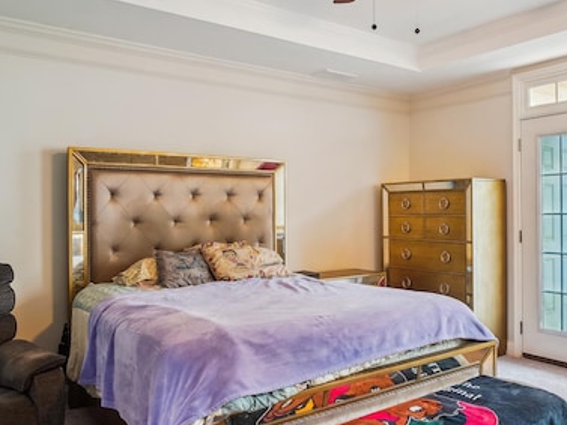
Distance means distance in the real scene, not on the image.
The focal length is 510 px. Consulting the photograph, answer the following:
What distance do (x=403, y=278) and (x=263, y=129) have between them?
6.21 feet

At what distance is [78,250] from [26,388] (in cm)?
125

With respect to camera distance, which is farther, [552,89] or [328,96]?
[328,96]

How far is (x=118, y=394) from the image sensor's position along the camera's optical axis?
2411mm

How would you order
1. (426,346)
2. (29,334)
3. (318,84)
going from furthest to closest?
(318,84), (29,334), (426,346)

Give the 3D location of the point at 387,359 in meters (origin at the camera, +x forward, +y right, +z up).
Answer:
(2.37, 0.50, -0.70)

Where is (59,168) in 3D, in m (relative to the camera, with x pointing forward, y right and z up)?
(3.68, -1.48, 0.29)

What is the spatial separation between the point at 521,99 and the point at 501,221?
110cm

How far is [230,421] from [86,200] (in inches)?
86.5

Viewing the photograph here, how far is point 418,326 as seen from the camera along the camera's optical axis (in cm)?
249

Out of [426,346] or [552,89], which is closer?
[426,346]

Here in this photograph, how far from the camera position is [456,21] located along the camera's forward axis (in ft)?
12.2

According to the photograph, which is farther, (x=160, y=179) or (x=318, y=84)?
(x=318, y=84)

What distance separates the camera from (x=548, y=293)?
4.04 m

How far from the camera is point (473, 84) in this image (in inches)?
183

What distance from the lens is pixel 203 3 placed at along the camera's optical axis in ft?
11.1

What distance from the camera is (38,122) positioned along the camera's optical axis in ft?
11.9

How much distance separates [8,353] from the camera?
270 cm

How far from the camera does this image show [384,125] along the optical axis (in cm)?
523

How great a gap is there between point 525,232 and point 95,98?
11.8 feet

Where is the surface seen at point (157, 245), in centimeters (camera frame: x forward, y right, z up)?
(388, -89, -24)

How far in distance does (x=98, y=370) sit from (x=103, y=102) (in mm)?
1981

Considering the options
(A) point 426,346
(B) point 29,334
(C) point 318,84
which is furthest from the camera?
(C) point 318,84
